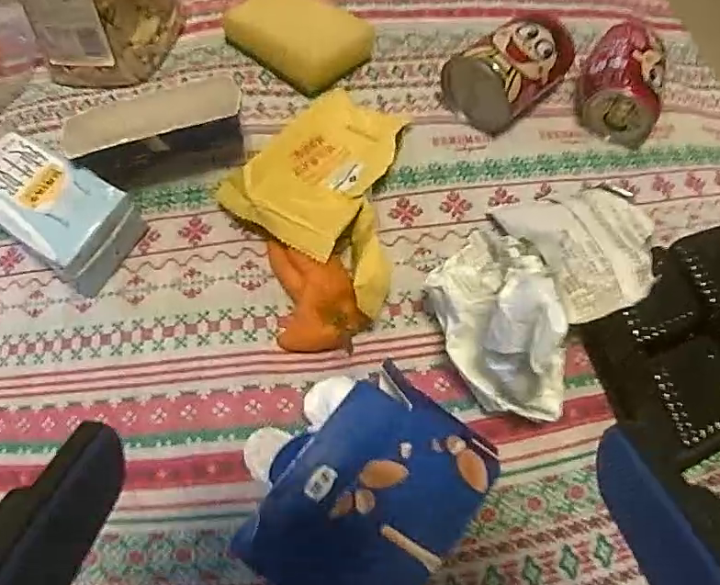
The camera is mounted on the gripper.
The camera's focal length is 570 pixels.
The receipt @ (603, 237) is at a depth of 10 in.
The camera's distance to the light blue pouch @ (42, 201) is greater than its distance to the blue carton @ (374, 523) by 2 in.
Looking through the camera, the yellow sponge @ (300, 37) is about 13 in away.
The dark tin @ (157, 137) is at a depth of 10 in.
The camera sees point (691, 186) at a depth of 13 in.
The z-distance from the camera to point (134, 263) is 11 in.
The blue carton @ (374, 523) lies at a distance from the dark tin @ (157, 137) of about 8 in.
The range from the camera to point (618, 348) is 10 in.
